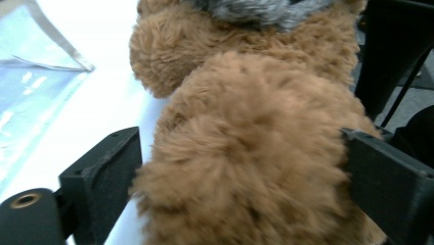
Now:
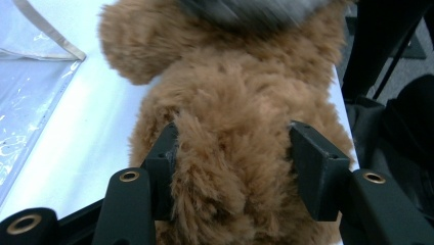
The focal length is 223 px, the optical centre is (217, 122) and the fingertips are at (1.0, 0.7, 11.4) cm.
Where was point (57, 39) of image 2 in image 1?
[68, 49]
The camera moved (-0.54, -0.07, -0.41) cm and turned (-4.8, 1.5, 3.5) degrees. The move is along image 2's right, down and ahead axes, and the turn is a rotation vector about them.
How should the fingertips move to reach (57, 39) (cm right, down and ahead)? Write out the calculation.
Match in image 1: (68, 49)
Lens distortion: small
Without the rotation = (68, 49) rotated by (4.8, -1.5, -3.5) degrees = (50, 36)
Parallax in x = 50 - 57 = -7 px, too small to triangulate
Estimated depth ≈ 23.8 cm
Right of the camera ≈ -17.2 cm
Down from the camera ≈ -9.0 cm
Offset = (right, down, depth) - fingertips = (-17.2, -9.0, 23.8) - (1.0, 0.7, 11.4) = (-18.2, -9.7, 12.4) cm
Would closing now pinch that exact spot? no
